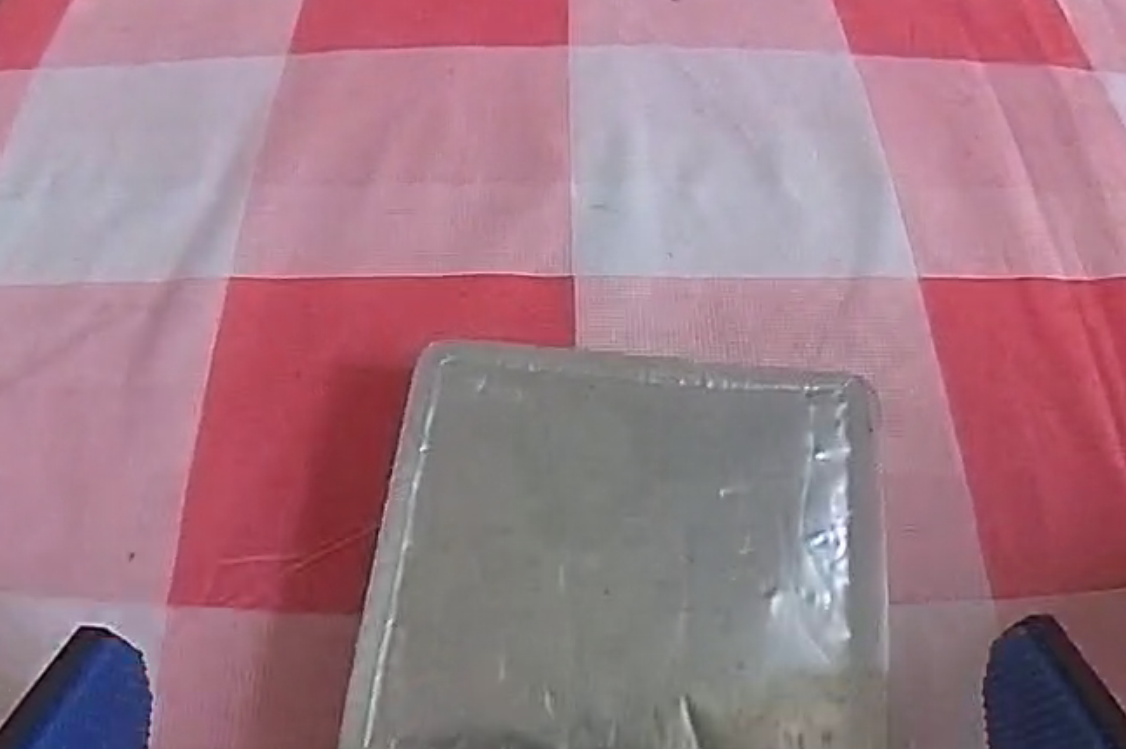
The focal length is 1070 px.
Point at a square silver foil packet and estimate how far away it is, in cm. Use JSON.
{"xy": [617, 586], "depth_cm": 12.8}
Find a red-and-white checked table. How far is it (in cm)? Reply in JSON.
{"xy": [745, 94], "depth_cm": 19.4}
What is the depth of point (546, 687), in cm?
12.0
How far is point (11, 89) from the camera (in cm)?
19.5
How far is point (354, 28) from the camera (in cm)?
20.5
